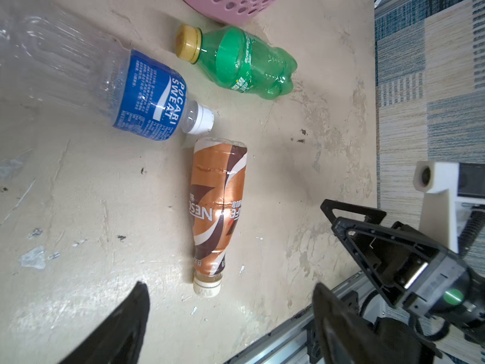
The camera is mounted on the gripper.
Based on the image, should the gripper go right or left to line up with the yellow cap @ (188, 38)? left
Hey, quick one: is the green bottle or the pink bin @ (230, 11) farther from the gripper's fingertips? the pink bin
